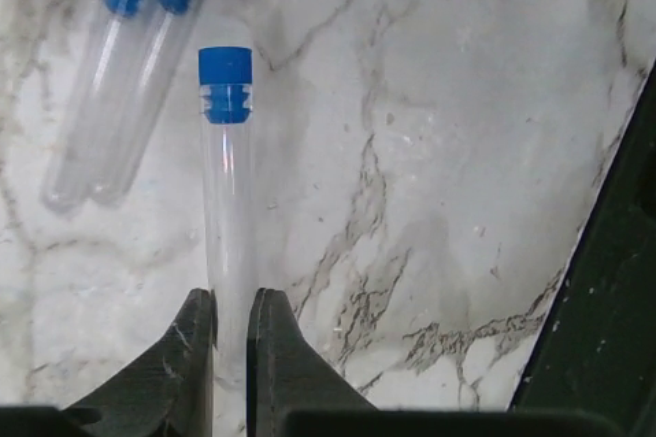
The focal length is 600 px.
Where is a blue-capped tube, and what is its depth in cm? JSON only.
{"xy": [92, 140], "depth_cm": 19.7}
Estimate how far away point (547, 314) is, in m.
0.207
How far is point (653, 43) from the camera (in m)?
0.202
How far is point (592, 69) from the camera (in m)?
0.202
